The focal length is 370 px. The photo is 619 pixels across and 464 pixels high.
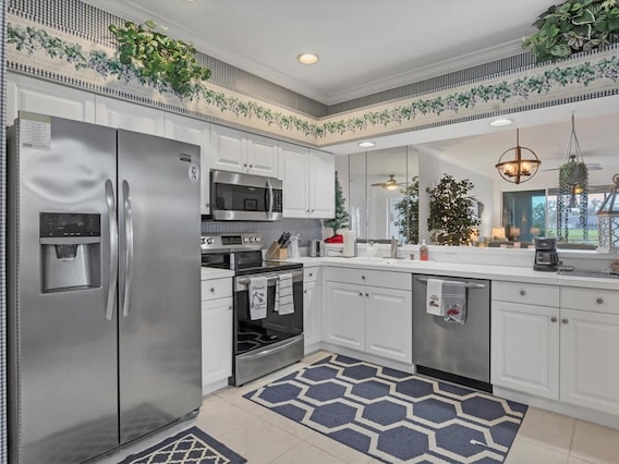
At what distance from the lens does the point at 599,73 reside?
7.44 ft

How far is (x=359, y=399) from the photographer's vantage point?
8.70 ft

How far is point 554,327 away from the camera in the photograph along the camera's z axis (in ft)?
7.78

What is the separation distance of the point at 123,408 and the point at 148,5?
8.20 feet

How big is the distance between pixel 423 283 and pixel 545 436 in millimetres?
1245

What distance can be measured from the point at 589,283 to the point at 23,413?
312 centimetres

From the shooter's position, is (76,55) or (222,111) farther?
(222,111)

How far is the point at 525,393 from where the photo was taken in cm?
252

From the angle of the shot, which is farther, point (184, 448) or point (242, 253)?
point (242, 253)

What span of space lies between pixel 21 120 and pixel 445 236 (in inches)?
154

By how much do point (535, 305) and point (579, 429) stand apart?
0.77 metres

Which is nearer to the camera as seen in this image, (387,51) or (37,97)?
(37,97)

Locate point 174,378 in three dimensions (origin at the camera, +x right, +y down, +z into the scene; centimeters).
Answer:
(-82, 90, 230)

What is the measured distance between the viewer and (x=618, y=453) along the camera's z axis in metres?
1.96

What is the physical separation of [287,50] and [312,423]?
9.23 ft

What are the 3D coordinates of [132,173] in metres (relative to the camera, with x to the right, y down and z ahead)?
(-0.98, -0.32, 2.09)

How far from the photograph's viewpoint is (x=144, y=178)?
7.04 ft

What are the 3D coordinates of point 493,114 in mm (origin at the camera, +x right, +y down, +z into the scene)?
(1387, -884, 2727)

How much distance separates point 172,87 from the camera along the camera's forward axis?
2.67 meters

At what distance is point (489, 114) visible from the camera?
2735 millimetres

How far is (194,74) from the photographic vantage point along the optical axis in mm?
2594
